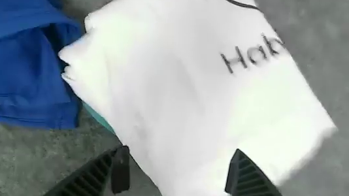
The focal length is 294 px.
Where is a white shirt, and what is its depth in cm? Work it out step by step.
Pixel: (196, 100)
Edges: (121, 141), (278, 37)
Size in pixels = √((278 − 121)² + (141 − 37)²) = 188 px
Physical size ≈ 14.7 cm
Distance from the camera = focal length × physical size ÷ size in pixels = 294 × 14.7 ÷ 188 = 23.0 cm
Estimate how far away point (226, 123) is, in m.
0.221
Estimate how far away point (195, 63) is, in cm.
22.3
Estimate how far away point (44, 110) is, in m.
0.253
